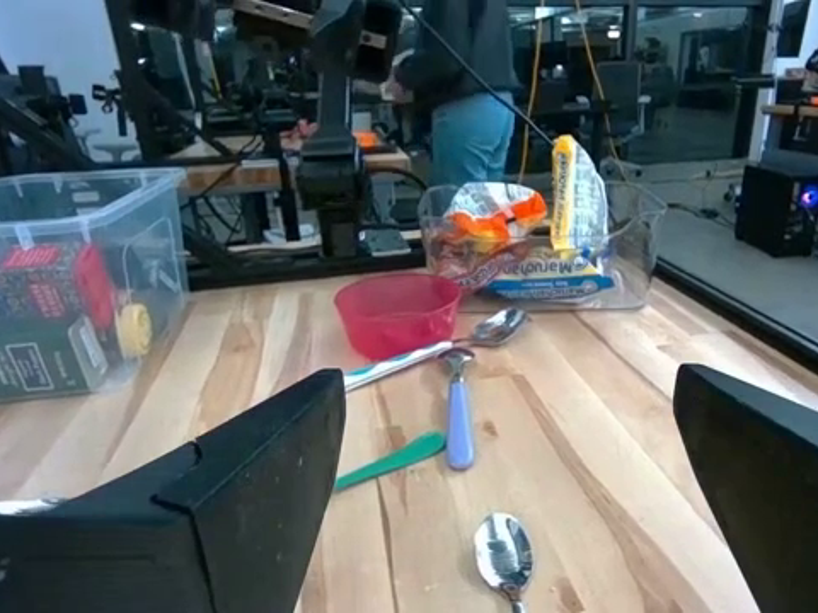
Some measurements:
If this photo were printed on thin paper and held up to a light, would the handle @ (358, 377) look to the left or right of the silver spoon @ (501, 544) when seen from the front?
left
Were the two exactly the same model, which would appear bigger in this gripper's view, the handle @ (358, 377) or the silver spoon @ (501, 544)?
the silver spoon
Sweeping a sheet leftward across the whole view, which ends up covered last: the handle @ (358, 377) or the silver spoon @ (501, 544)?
the handle
